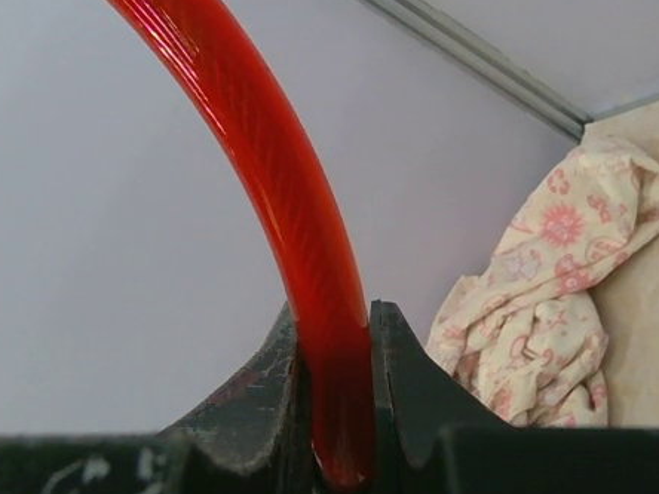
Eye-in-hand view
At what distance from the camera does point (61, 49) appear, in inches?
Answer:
about 24.7 inches
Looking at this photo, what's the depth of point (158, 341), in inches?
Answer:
about 25.3 inches
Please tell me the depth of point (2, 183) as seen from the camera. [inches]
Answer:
about 23.8 inches
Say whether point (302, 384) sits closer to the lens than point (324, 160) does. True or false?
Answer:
true
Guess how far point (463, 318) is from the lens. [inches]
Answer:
about 26.2 inches
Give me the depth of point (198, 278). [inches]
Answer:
about 26.0 inches
